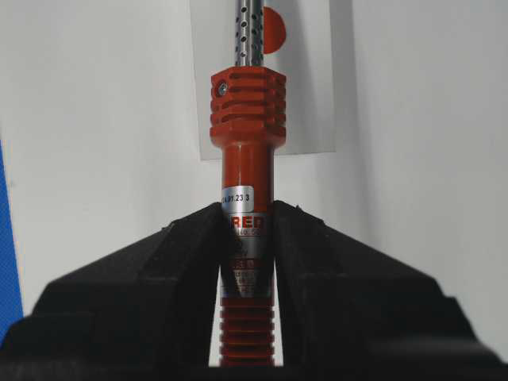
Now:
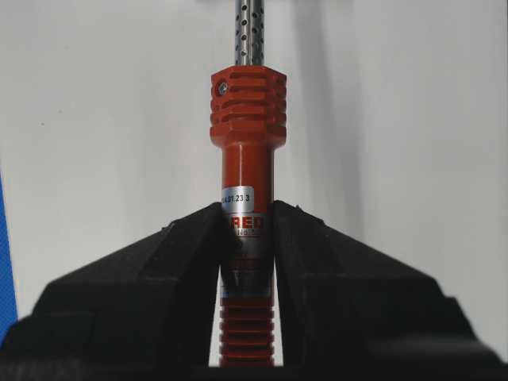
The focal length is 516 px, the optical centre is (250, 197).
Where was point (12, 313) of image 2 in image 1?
out of view
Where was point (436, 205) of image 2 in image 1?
hidden
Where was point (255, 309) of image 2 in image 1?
moved
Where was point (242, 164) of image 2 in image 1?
moved
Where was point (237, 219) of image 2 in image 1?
moved
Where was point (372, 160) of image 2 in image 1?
hidden
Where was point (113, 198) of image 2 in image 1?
hidden
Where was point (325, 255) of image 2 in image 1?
on the gripper
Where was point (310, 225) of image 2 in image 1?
on the gripper
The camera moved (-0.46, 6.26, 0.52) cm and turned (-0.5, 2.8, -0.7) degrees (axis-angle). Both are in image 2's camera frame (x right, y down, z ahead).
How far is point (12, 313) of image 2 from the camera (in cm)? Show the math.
In image 1: out of view, so can't triangulate
Depth by eye ~ 23.6 cm
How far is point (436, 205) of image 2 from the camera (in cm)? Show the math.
In image 1: hidden, so can't triangulate
Depth by eye ~ 24.2 cm
